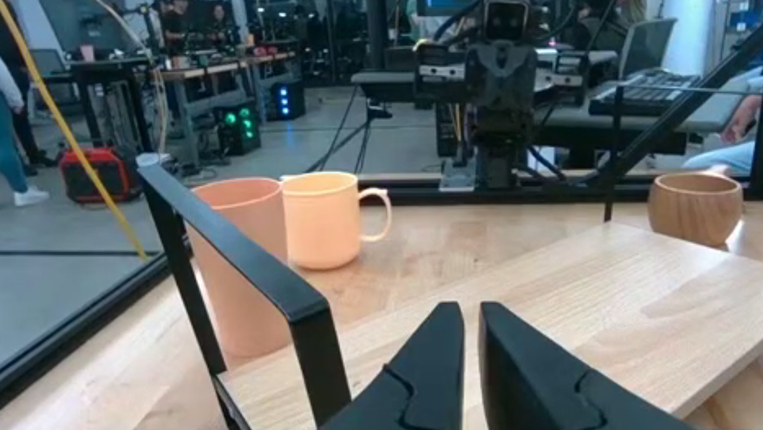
Operator: Are the jaws located right of the orange mug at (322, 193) in this frame? Return a boolean.
Robot: True
Operator: Is the orange cup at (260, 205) farther right than the robot hand? Return a boolean.
Robot: False
